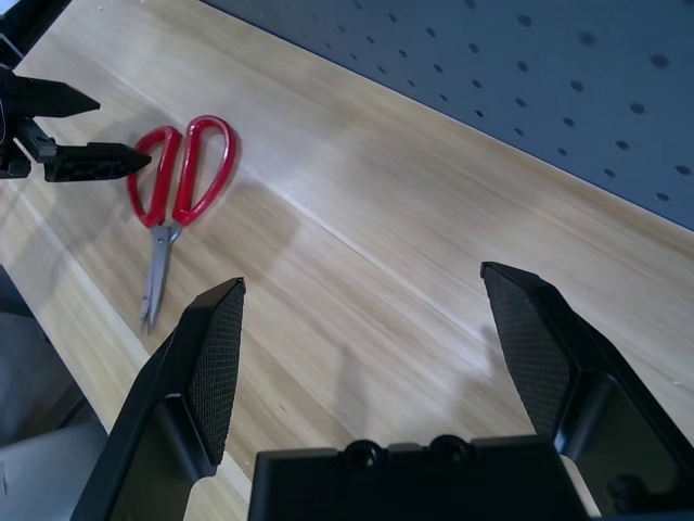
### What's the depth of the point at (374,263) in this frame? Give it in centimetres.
25.3 cm.

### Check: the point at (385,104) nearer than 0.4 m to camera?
Yes.

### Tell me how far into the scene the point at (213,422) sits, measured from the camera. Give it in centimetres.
9.3 cm.

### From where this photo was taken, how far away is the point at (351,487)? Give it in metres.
0.060 m.

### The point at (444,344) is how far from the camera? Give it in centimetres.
22.8 cm.

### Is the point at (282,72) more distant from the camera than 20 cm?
Yes.

